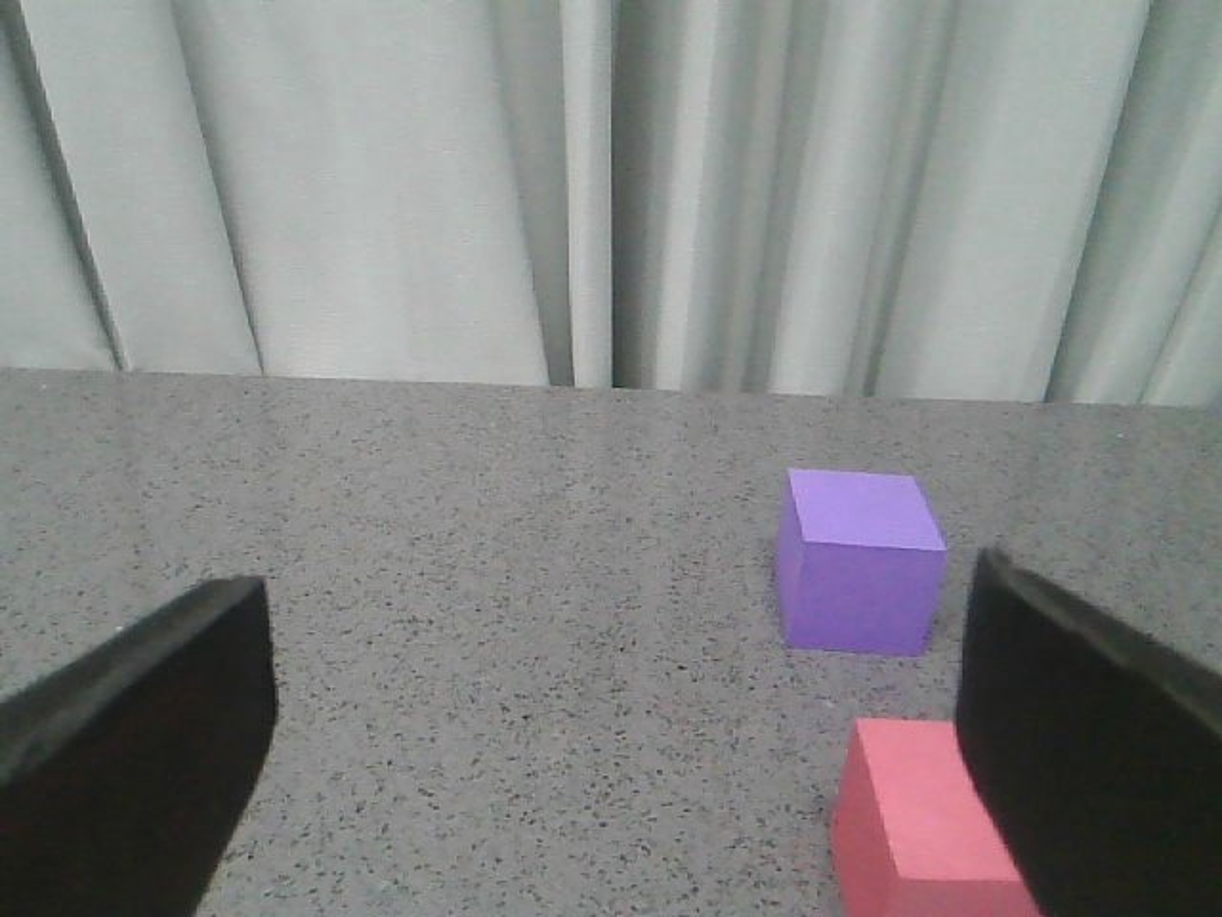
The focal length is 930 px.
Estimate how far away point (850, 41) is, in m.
0.556
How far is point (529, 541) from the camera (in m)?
0.491
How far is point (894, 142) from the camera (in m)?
0.599
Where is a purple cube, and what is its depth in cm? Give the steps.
Pixel: (860, 539)
Endpoints: (852, 650), (867, 473)
Apparent size = sqrt((867 - 852)^2 + (650 - 473)^2) = 178 px
True size ≈ 8.2 cm
Distance = focal length * true size / apparent size = 930 * 8.2 / 178 = 42.8 cm
